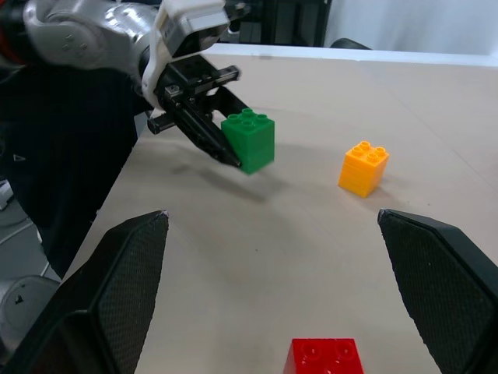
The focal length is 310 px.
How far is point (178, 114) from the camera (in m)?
0.270
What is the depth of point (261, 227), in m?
0.253
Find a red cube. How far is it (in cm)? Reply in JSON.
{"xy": [312, 356], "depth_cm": 14.2}
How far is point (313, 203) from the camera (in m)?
0.279
